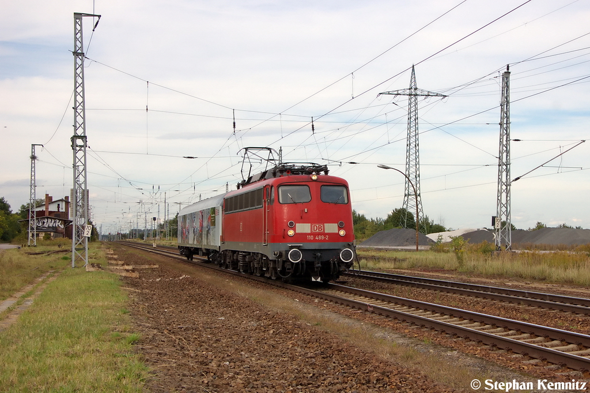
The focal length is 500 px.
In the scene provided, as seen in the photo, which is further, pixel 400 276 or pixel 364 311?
pixel 400 276

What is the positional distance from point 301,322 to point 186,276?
12560mm

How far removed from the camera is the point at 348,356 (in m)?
7.52

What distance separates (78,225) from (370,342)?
764 inches

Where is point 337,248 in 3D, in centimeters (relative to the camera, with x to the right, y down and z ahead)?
(143, 173, 1662)

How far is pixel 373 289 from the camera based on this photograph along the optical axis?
53.2 feet

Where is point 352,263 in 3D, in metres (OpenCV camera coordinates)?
(1.90, 2.21, 16.52)

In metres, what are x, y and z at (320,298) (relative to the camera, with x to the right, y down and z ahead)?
(0.76, 2.99, 14.72)

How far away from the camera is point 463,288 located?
55.2ft

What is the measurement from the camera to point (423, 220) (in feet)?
204

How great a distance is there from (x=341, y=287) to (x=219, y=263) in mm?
11580

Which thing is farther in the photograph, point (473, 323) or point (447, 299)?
point (447, 299)

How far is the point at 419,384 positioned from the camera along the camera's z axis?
20.3 ft

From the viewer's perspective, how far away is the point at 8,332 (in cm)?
867

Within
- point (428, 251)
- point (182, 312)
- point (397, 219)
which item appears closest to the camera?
point (182, 312)

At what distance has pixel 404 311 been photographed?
39.0 feet

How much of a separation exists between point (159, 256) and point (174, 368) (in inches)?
1441

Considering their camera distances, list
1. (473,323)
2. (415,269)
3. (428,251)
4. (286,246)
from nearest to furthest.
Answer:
1. (473,323)
2. (286,246)
3. (415,269)
4. (428,251)

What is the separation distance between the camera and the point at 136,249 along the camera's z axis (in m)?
58.5

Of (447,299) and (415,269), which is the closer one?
(447,299)

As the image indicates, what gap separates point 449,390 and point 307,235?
1062 cm

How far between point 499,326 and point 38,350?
8.00 metres

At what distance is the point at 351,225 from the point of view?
682 inches
